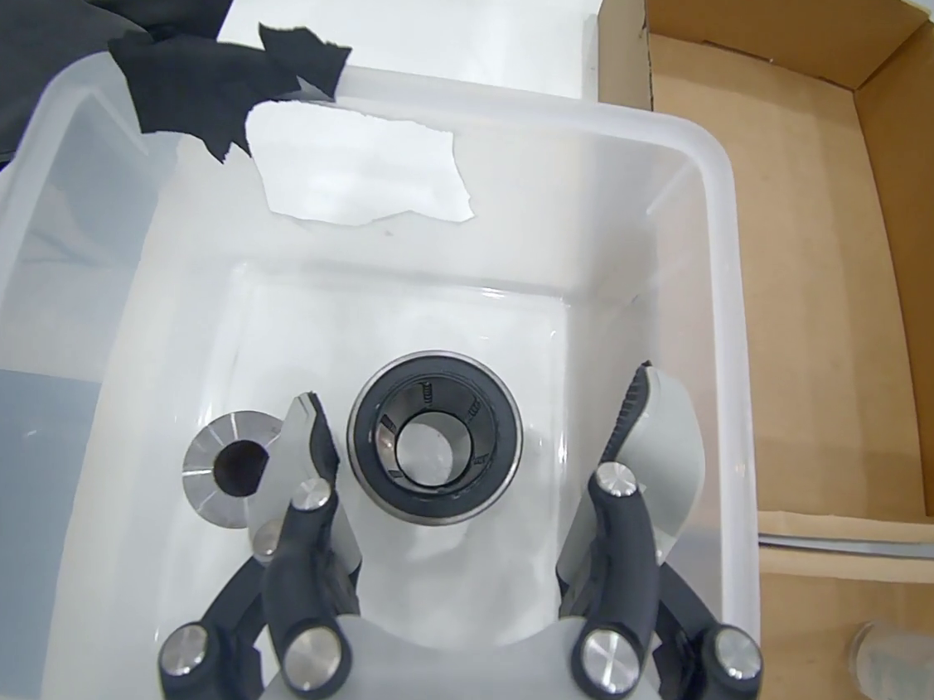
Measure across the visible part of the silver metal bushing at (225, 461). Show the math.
Real span: about 3.6 cm
Endpoints: (205, 520), (243, 411)
Span in the image = sqrt((243 - 205)^2 + (520 - 411)^2) = 115 px
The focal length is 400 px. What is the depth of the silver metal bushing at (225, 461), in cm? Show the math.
Distance from the camera = focal length * real span / span in the image = 400 * 3.6 / 115 = 12.5 cm
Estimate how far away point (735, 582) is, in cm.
9.0
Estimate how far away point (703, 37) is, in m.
0.25
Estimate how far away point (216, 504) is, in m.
0.12
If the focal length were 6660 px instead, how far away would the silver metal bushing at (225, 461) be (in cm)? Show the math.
Distance from the camera = focal length * real span / span in the image = 6660 * 3.6 / 115 = 208.5 cm
